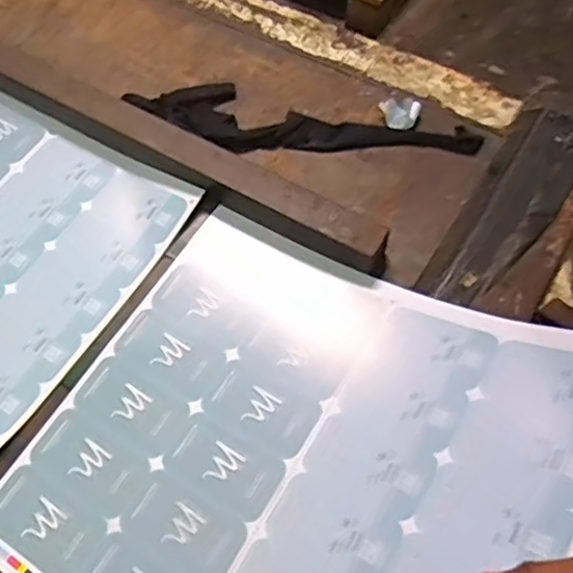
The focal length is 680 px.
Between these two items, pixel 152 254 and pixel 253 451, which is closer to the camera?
pixel 253 451

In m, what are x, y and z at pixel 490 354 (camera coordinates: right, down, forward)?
(0.158, 0.052, 0.541)

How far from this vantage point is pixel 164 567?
1.664ft

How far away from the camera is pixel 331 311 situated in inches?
23.99

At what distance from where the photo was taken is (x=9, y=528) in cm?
52.5

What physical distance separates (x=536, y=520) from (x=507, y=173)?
33.4 cm

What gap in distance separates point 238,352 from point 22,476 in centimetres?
20.2

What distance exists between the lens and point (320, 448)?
0.537m

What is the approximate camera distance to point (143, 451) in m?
0.551

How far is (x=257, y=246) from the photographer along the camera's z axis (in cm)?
65.2

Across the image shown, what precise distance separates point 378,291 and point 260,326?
11.0cm

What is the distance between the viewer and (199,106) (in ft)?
2.337

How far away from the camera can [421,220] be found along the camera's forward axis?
663 mm

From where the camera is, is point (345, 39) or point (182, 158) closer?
point (182, 158)

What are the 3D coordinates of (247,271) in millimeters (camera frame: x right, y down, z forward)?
(-37, -15, 639)

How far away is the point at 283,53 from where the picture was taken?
773 mm

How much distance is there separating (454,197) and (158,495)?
38.9 cm

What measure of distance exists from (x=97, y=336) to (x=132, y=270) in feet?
0.241

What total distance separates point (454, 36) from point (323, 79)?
4.510 ft

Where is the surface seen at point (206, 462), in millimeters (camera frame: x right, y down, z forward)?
(-65, 140, 545)

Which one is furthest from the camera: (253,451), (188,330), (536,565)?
(188,330)

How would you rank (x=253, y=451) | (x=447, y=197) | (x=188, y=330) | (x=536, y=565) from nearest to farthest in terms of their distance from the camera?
(x=536, y=565) → (x=253, y=451) → (x=188, y=330) → (x=447, y=197)

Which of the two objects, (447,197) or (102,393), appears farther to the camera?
(447,197)
